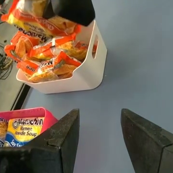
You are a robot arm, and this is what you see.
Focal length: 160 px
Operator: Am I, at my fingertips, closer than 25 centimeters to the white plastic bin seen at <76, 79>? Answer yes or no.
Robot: Yes.
